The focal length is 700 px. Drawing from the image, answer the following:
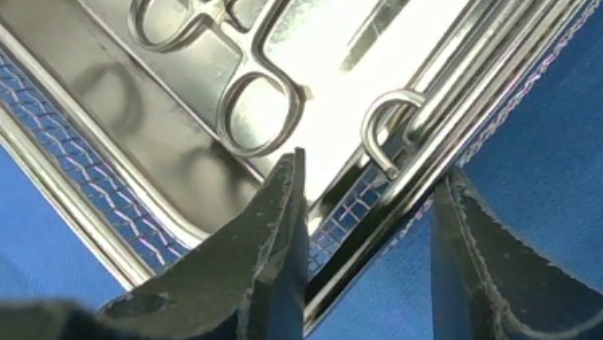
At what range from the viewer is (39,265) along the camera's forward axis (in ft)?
0.831

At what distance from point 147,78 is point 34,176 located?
0.183ft

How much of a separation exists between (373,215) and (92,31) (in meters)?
0.126

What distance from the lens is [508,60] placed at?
0.400 ft

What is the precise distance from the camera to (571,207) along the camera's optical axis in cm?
17.9

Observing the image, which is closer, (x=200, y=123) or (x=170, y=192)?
(x=170, y=192)

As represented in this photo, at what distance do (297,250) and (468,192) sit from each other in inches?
1.39

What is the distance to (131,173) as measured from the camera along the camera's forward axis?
0.180m

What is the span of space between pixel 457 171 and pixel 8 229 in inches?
7.18

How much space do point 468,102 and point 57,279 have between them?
0.573 ft

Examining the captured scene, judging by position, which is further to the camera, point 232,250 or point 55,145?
point 55,145

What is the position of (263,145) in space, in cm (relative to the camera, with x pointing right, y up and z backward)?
(-1.0, 0.7, -20.1)

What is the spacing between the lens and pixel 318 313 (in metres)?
0.140

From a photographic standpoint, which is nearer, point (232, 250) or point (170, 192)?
point (232, 250)

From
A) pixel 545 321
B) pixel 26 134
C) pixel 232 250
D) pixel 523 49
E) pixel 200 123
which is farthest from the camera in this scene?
pixel 200 123

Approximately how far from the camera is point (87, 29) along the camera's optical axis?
218 mm

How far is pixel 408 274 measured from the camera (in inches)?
7.84

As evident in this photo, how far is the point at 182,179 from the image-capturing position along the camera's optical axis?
7.37 inches

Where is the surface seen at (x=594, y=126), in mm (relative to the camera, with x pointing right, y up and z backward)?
(77, 11, -175)

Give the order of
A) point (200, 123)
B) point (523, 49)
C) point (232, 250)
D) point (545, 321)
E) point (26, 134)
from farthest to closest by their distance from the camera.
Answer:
point (200, 123) → point (26, 134) → point (523, 49) → point (232, 250) → point (545, 321)

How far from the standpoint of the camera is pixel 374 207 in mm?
135

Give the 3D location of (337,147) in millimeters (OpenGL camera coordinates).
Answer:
(11, 6, -194)
